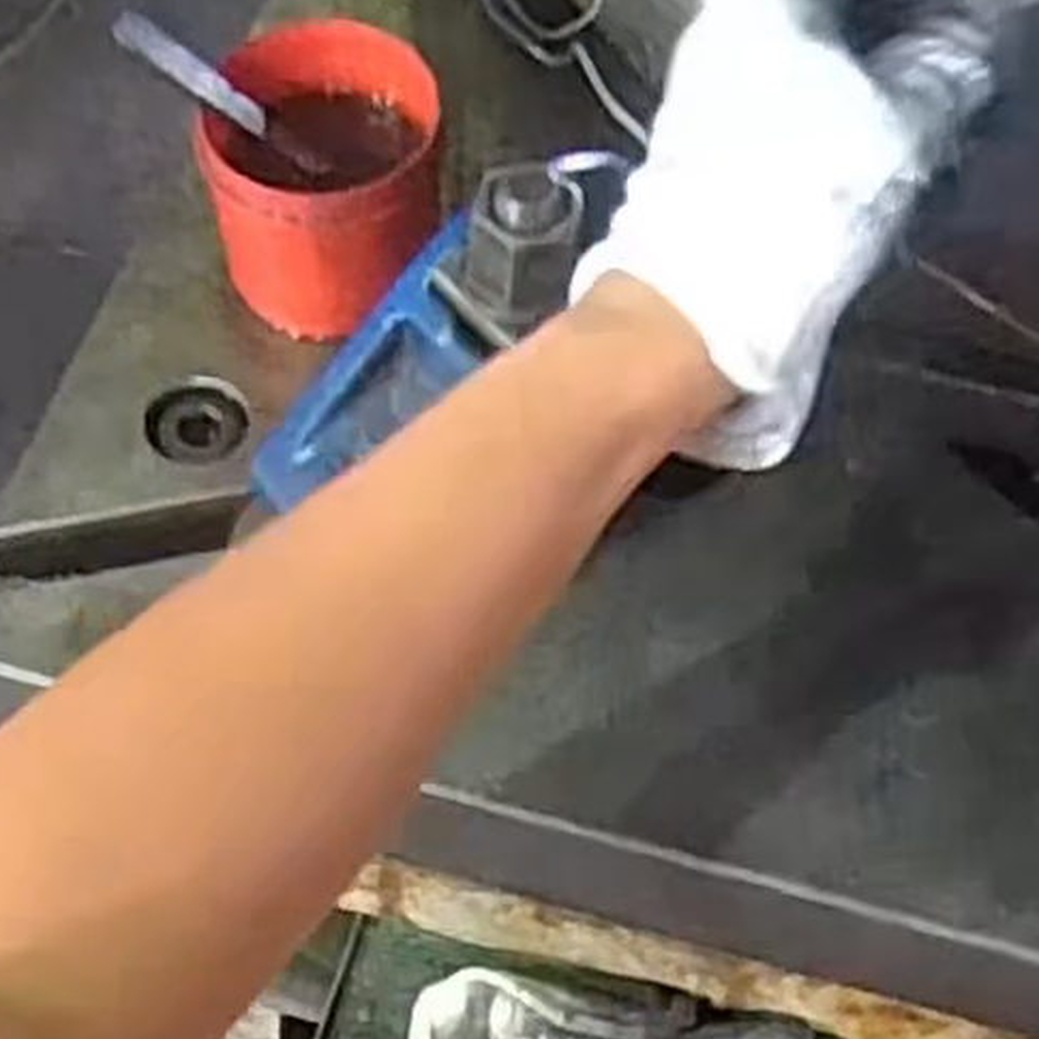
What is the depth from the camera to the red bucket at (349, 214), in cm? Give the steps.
Edge pixels: (317, 18), (317, 342)
True size across the line of sight ≈ 11.0 cm
Size in pixels = 342 - 18 = 324 px
Focal length ≈ 1570 px
Depth = focal length · true size / size in pixels = 1570 · 11.0 / 324 = 53.3 cm
